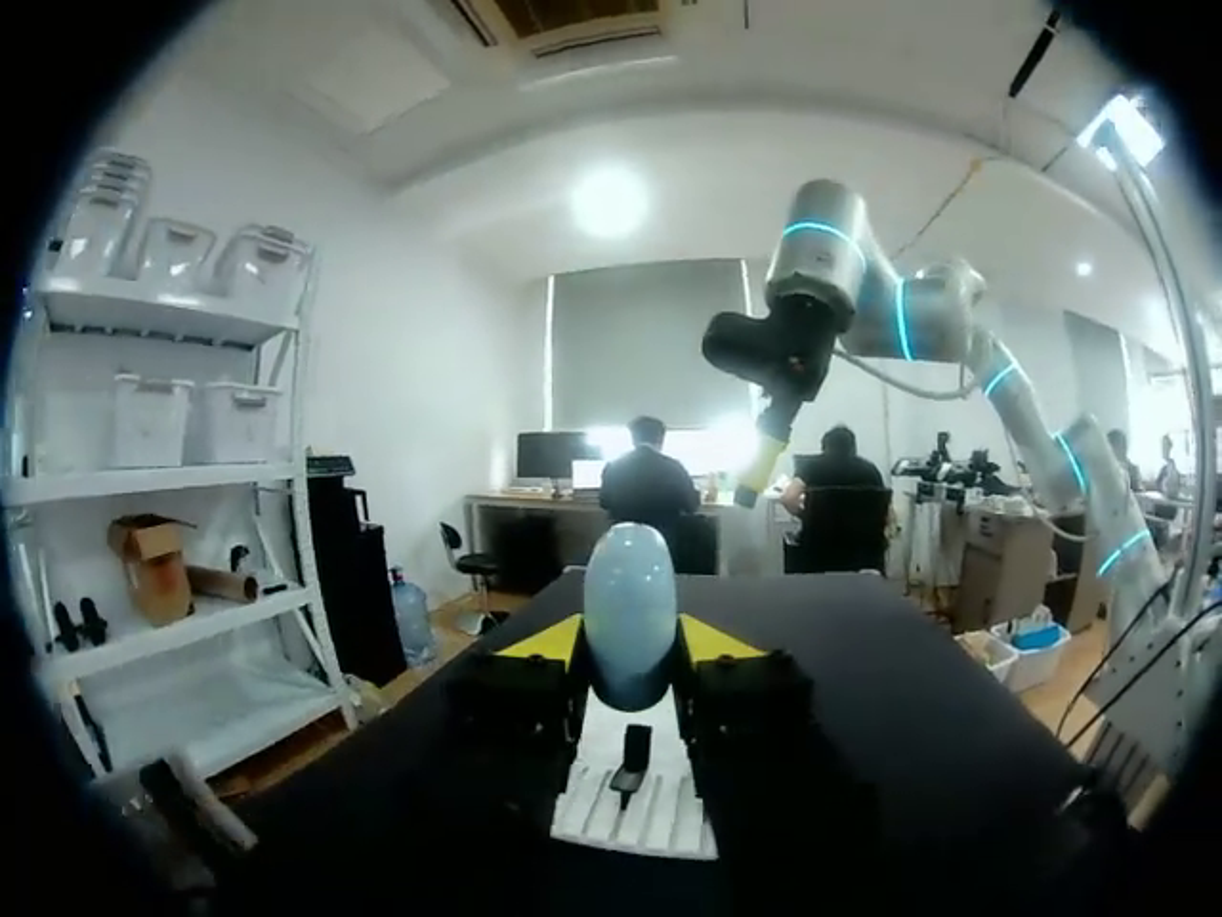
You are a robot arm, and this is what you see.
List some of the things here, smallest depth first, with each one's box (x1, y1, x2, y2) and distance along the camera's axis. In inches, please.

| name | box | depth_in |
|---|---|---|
| black cabinet | [307, 474, 407, 686] | 51.2 |
| black office chair | [785, 487, 892, 573] | 56.2 |
| black office chair | [439, 522, 508, 636] | 79.1 |
| black computer monitor | [516, 432, 598, 480] | 109.6 |

